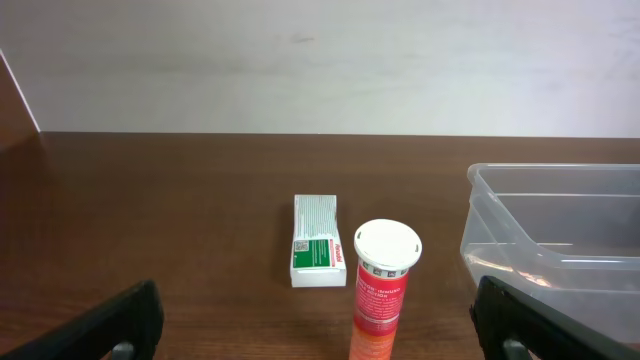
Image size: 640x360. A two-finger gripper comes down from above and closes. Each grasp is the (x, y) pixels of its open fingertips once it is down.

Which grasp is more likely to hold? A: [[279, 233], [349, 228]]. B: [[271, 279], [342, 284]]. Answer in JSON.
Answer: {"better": "A", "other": "off_balance"}

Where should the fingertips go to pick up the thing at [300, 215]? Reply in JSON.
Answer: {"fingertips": [[284, 243], [346, 241]]}

